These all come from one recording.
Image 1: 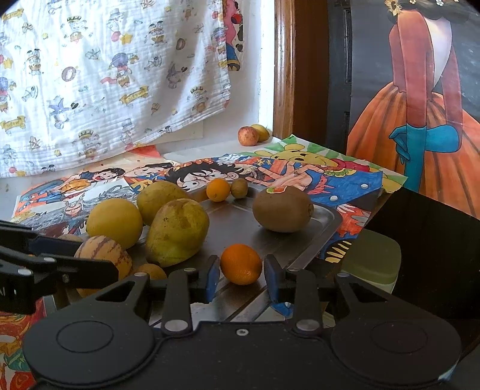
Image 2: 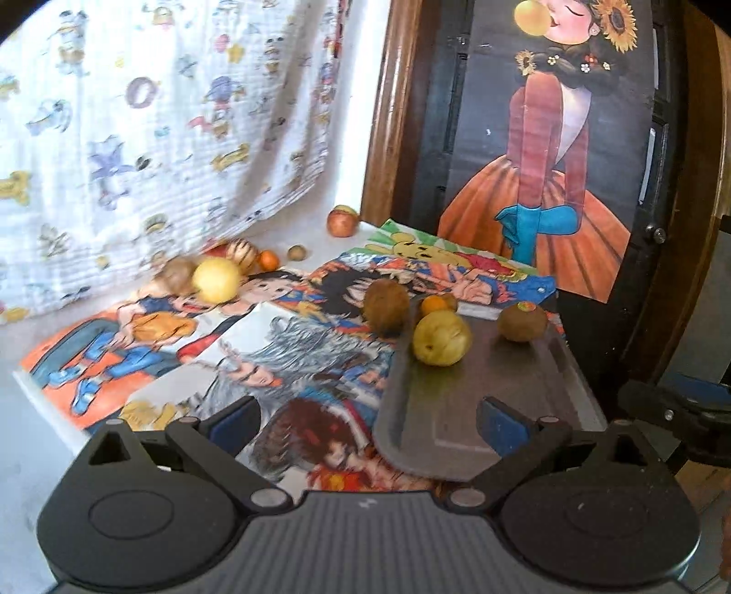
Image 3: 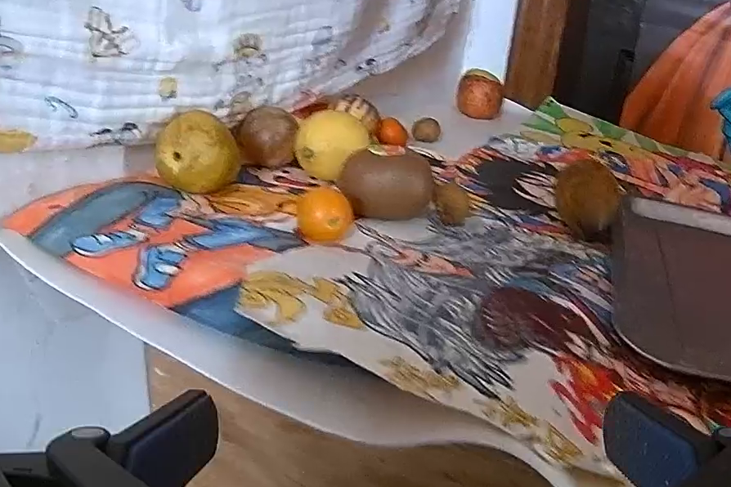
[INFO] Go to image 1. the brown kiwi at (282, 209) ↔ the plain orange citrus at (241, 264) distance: 90 mm
